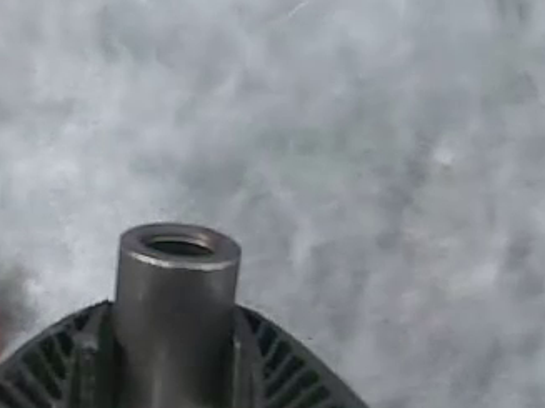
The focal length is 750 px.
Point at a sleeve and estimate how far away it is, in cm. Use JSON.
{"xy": [175, 290], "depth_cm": 11.5}
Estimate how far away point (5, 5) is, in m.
0.143
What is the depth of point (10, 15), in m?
0.143
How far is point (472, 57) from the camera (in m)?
0.143
